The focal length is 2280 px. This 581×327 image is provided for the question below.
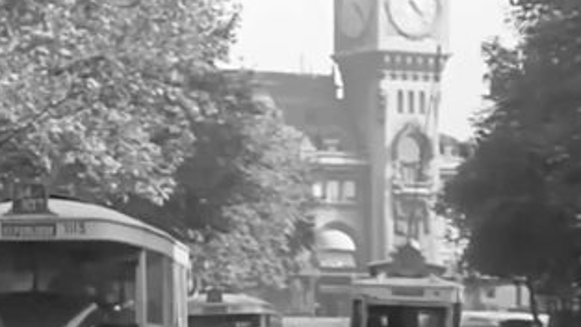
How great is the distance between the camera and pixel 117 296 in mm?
26740

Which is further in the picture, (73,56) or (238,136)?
(238,136)

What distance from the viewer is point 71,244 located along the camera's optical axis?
26.6 metres

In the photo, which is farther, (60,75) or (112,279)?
(60,75)

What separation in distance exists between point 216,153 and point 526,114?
14.3m

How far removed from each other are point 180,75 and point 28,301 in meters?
25.4

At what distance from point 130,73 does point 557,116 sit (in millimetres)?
9195

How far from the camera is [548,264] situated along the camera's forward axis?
6749 centimetres

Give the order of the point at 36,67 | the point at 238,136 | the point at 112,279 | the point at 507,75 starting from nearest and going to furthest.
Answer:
the point at 112,279
the point at 36,67
the point at 507,75
the point at 238,136

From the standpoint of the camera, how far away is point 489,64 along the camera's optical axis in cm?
5746

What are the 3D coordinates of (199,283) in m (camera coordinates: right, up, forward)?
(-3.04, -4.00, 76.10)

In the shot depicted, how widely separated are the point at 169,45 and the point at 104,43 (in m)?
4.36

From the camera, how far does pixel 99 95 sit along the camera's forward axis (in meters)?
43.7

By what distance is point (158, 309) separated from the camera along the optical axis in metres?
27.9

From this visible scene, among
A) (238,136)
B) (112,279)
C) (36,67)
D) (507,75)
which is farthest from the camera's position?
(238,136)

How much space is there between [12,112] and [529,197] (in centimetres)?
2625

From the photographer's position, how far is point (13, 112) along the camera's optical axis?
131 feet

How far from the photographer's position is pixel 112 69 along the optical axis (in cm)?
4373

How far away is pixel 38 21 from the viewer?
127 feet

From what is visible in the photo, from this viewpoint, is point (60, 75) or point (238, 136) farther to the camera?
point (238, 136)

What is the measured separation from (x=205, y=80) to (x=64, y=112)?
64.5 ft

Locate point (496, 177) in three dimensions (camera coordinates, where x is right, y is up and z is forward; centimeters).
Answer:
(580, -40, 6456)

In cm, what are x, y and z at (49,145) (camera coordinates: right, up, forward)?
(-451, 33, 4259)
